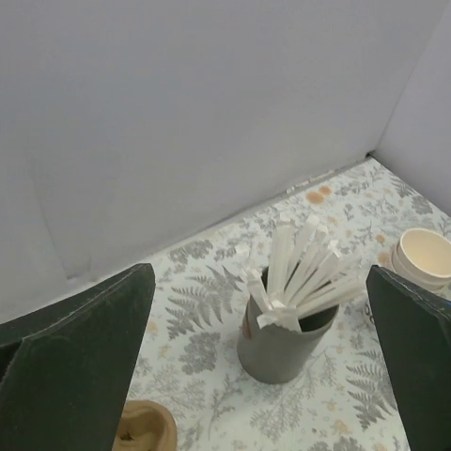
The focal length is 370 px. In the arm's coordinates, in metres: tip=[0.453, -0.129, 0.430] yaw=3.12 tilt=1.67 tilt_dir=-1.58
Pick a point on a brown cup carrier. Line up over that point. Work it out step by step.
Brown cup carrier: pixel (147, 427)
Spot straight below the gripper: below the picture
Error right in the picture ≈ -0.074 m
Error up in the picture ≈ 0.042 m
Picture right, in the arm's axes = (cos(yaw), sin(yaw)) = (cos(3.12), sin(3.12)) = (-1.000, 0.022)
Picture up, in the arm's axes = (-sin(yaw), cos(yaw)) = (-0.022, -1.000)
Move = error right × picture right + error up × picture up = -0.074 × (-1.000, 0.022) + 0.042 × (-0.022, -1.000) = (0.073, -0.044) m
Goal = tip + move = (0.453, -0.129) + (0.073, -0.044) = (0.526, -0.173) m
Length of the move = √(0.073² + (-0.044)²) = 0.085 m
Lined up before the move (within 0.02 m)? 0.085 ≥ 0.02, so no
